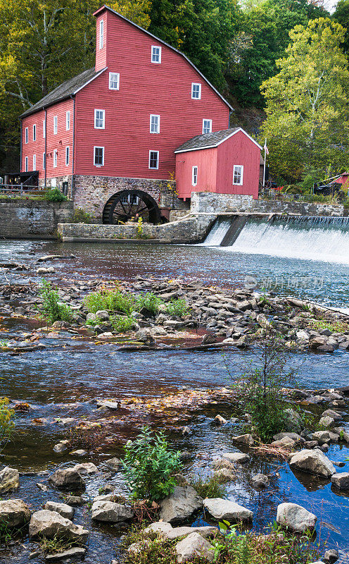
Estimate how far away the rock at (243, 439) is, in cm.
435.5
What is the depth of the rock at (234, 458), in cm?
403.9
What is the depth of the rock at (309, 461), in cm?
389.8
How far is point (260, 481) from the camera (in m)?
3.721
